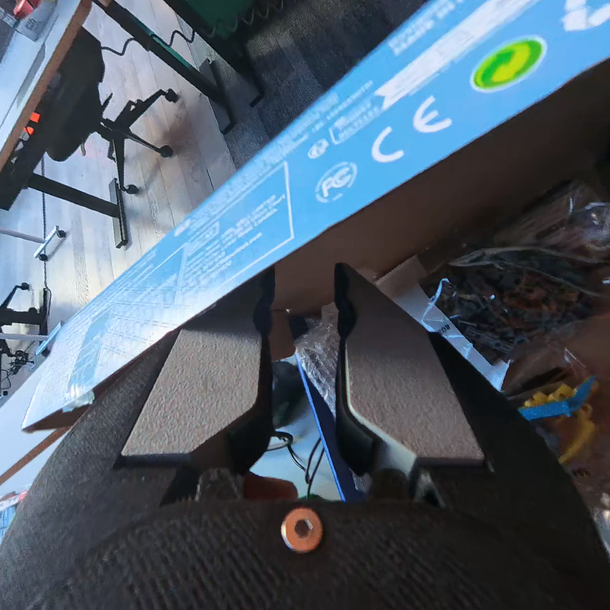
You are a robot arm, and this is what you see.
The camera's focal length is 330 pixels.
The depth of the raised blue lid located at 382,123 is 0.073 meters.
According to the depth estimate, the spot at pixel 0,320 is 2.525 meters from the camera.
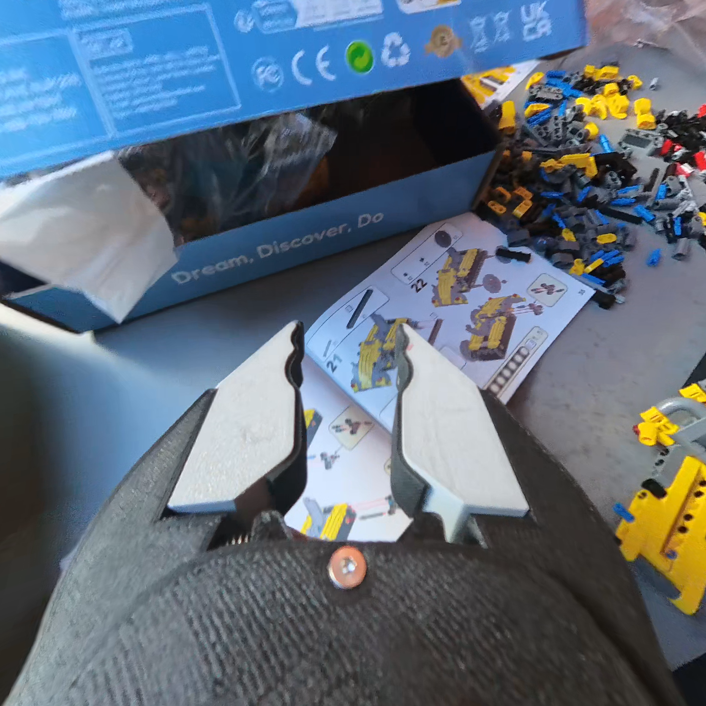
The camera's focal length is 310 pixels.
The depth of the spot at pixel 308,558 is 0.050 meters.
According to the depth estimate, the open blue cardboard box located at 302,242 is 0.212 meters from the camera.
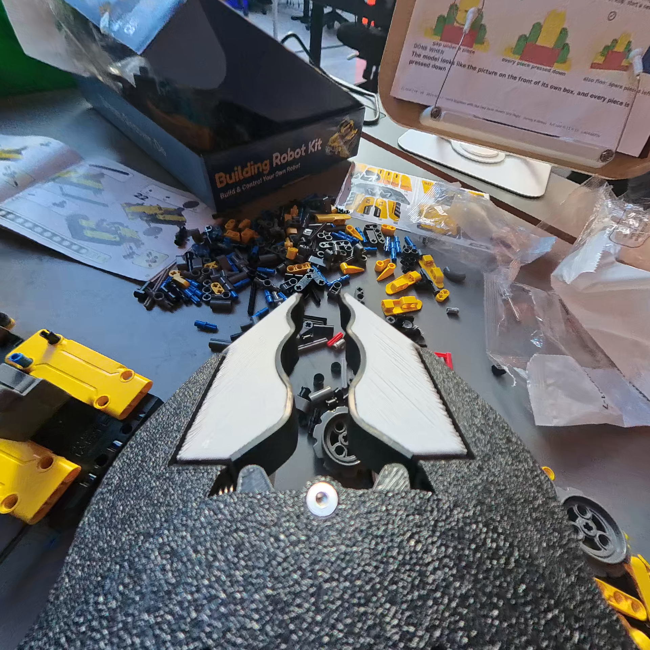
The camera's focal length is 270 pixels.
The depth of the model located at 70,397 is 0.136 meters.
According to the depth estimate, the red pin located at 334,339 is 0.212 meters from the camera.
